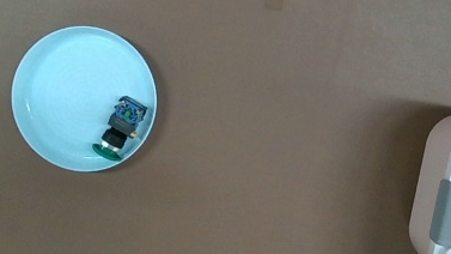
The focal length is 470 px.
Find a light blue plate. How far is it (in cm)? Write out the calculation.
Location: (73, 74)
Edge pixels: (12, 98), (156, 98)
Span in the image = 156 - 12 = 144 px
Actual span ≈ 18.4 cm
Distance = focal length · actual span / span in the image = 470 · 18.4 / 144 = 60.1 cm
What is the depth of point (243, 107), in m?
0.60
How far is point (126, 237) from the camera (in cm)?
61.8
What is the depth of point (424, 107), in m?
0.60
